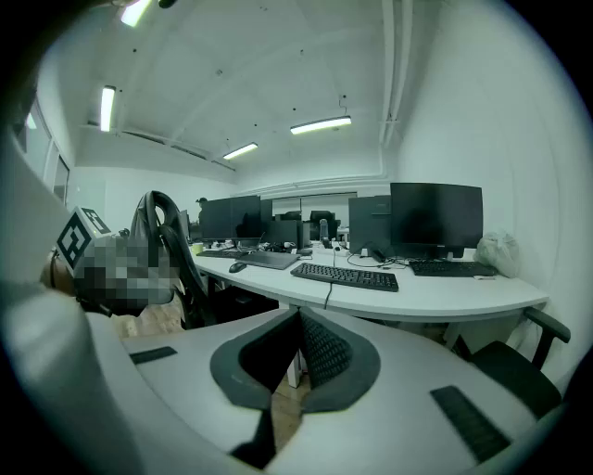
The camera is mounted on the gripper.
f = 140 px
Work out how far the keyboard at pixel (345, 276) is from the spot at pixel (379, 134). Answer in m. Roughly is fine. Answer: 3.5
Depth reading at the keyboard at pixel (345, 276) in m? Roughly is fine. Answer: 0.5
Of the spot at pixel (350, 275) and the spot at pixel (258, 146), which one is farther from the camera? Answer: spot at pixel (258, 146)
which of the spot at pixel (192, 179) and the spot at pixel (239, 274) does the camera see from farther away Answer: spot at pixel (192, 179)
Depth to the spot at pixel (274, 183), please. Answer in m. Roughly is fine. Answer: 4.0
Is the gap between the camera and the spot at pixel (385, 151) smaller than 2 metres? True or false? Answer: False
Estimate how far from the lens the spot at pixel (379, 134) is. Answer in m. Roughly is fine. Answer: 2.4
